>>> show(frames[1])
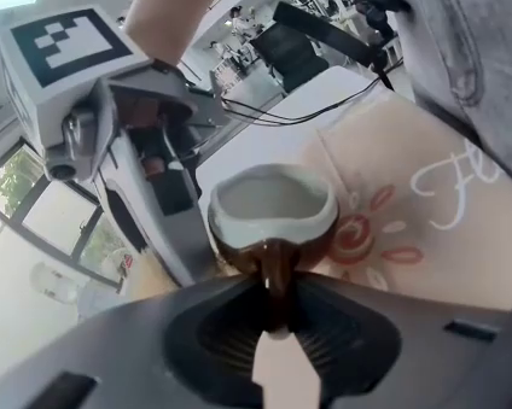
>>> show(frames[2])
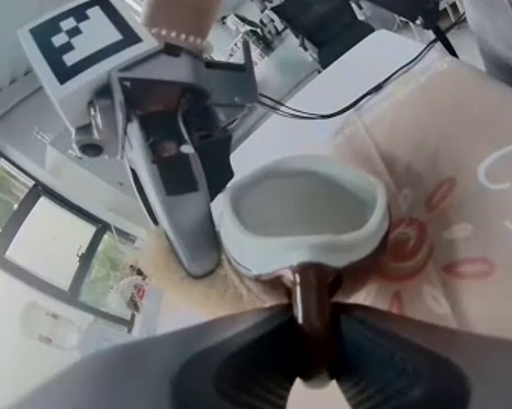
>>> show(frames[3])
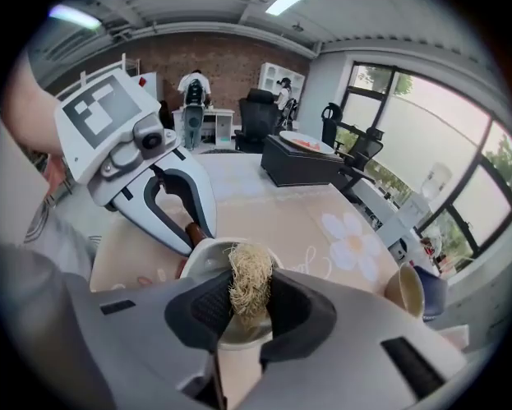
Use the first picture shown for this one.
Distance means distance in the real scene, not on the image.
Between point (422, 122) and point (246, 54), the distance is 162 in.
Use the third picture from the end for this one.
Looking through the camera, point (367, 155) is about 7 in away.
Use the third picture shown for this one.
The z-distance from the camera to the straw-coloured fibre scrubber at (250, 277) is 3 in.
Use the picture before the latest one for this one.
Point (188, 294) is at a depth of 6 in.
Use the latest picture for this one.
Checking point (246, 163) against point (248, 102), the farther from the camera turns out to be point (248, 102).
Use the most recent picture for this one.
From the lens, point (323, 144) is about 12 in away.
